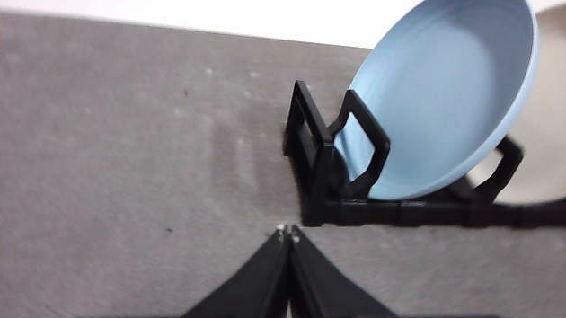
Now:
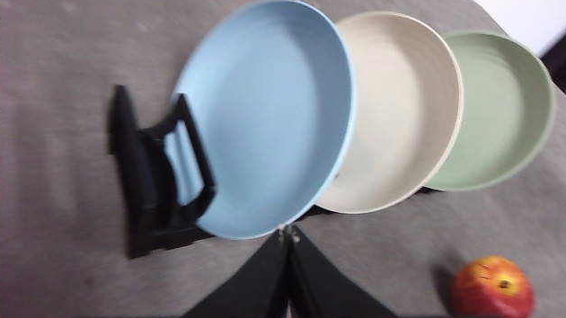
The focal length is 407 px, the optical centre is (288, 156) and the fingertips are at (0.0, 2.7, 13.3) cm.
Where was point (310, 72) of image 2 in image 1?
[483, 47]
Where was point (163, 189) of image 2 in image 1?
[335, 167]
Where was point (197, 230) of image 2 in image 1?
[369, 207]
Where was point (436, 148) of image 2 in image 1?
out of view
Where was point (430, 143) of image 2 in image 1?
out of view
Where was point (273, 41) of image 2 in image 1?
[445, 31]
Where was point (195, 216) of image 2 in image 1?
[368, 183]
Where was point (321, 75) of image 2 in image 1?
[497, 44]
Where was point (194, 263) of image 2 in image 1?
[367, 242]
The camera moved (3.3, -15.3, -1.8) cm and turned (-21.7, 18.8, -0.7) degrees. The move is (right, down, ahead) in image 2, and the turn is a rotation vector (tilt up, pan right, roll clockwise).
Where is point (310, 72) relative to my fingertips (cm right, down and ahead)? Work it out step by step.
Match in image 1: (483, 47)
Lens distortion: small
Corrected for the turn = (483, 47) rotated by (21.7, -18.8, 0.7) degrees = (358, -122)
Disparity in y = -122 − 72 = -194 px
Pixels from centre = -122 − 156 = -278 px
Depth = (focal length × move down − pixels from centre × move ahead) ÷ disparity = (407 × (-15.3) − (-278) × (-1.8)) ÷ (-194) = (-6227.1 − 500.4) ÷ (-194) = -6727.5 ÷ (-194) = 34.7 cm
Right of the camera = (x − centre x) × depth ÷ focal length = (310 − 288) × 34.7 ÷ 407 = 1.9 cm
Down from the camera = (y − centre y) × depth ÷ focal length = (72 − 156) × 34.7 ÷ 407 = -7.2 cm
Offset = (right, down, depth) − fingertips = (1.9, -7.2, 34.7) − (0.0, 2.7, 13.3) = (1.9, -9.9, 21.4) cm
Would the fingertips close on that exact spot? no
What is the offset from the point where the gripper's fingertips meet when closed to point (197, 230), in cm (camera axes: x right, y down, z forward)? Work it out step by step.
Match in image 1: (369, 207)
Lens distortion: small
Corrected for the turn = (369, 207) rotated by (21.7, -18.8, 0.7) degrees = (233, 49)
Disparity in y = 49 − 230 = -181 px
Pixels from centre = 49 − 156 = -107 px
Depth = (focal length × move down − pixels from centre × move ahead) ÷ disparity = (407 × (-15.3) − (-107) × (-1.8)) ÷ (-181) = (-6227.1 − 192.6) ÷ (-181) = -6419.7 ÷ (-181) = 35.5 cm
Right of the camera = (x − centre x) × depth ÷ focal length = (197 − 288) × 35.5 ÷ 407 = -7.9 cm
Down from the camera = (y − centre y) × depth ÷ focal length = (230 − 156) × 35.5 ÷ 407 = 6.5 cm
Offset = (right, down, depth) − fingertips = (-7.9, 6.5, 35.5) − (0.0, 2.7, 13.3) = (-7.9, 3.8, 22.2) cm
Would the fingertips close on that exact spot? no
